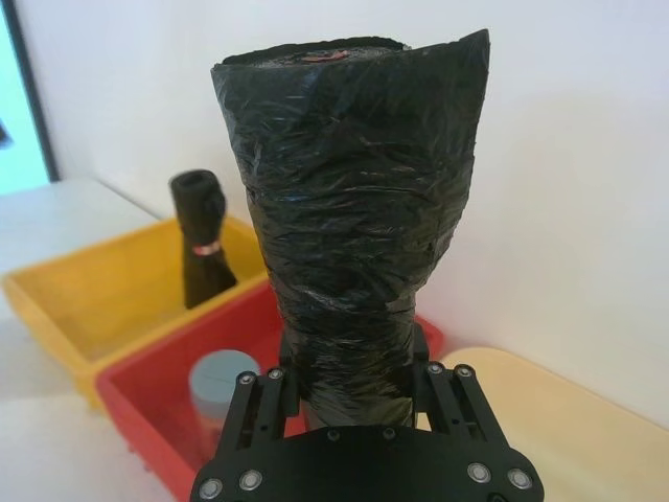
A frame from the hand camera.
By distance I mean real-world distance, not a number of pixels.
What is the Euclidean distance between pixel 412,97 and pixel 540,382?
32.5 centimeters
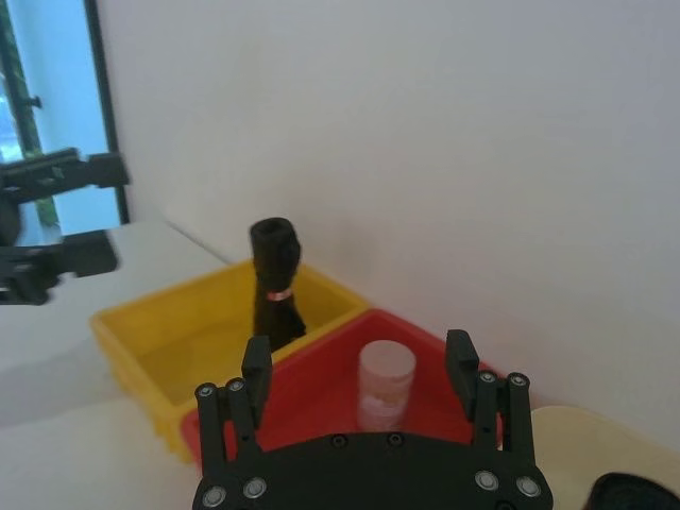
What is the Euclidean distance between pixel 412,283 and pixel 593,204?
18.4 centimeters
